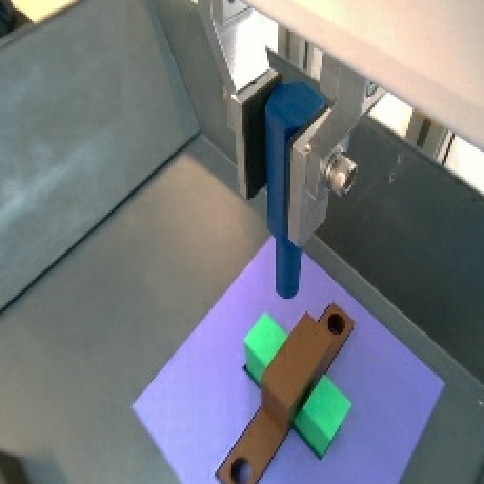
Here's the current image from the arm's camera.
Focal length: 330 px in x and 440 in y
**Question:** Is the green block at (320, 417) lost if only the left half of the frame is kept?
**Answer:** yes

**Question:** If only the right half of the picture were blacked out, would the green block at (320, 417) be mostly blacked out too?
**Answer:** yes

